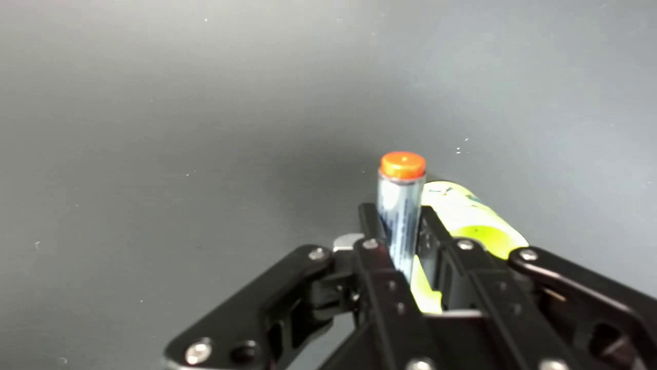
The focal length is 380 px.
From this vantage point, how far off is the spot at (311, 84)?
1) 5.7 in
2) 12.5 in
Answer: 2)
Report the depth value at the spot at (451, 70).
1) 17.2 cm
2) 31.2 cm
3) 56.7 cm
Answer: 2)
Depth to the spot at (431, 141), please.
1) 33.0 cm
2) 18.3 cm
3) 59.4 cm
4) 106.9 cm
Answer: 1)
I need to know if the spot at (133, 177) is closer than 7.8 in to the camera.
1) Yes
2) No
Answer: 2)
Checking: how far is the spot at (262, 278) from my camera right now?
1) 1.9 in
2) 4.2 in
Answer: 2)
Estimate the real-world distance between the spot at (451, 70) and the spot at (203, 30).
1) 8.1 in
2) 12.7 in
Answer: 1)
